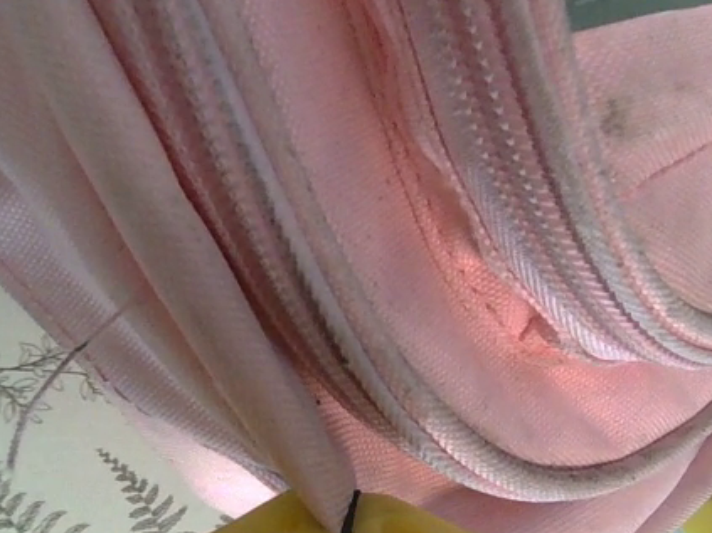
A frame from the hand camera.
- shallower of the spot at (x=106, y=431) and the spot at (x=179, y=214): the spot at (x=179, y=214)
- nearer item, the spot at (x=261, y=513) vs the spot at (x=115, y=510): the spot at (x=261, y=513)
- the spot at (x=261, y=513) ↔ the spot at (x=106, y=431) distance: 4.7 inches
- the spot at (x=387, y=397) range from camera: 3.5 inches
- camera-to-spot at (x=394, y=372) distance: 3.5 inches
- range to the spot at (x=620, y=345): 4.1 inches
